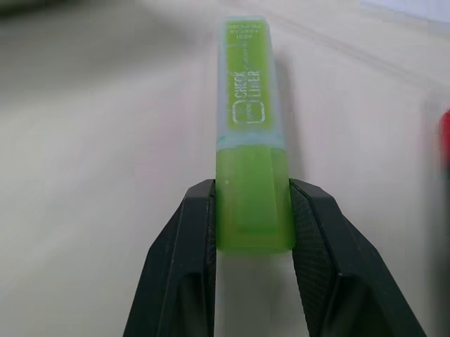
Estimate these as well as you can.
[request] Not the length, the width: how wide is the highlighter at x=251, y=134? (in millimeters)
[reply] 24 mm
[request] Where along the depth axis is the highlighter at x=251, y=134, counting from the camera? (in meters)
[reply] 0.096 m
